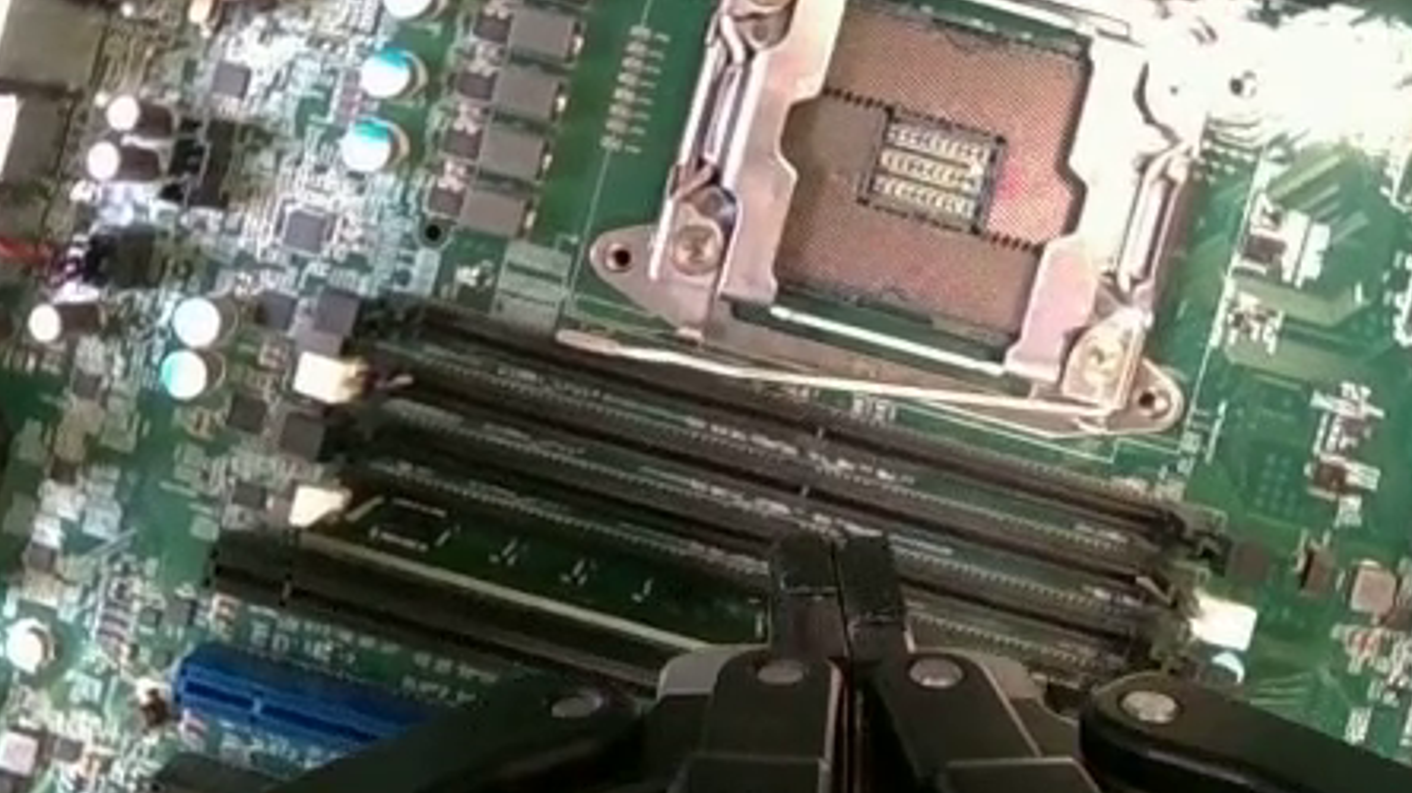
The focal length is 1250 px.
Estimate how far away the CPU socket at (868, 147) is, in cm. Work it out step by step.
Physical size ~ 8.2 cm
Edge pixels: (691, 113), (1181, 207)
Apparent size = sqrt((1181 - 691)**2 + (207 - 113)**2) = 499 px
Distance from the camera = focal length * physical size / apparent size = 1250 * 8.2 / 499 = 20.5 cm
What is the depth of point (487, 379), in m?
0.211
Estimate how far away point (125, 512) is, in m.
0.216
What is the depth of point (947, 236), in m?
0.209
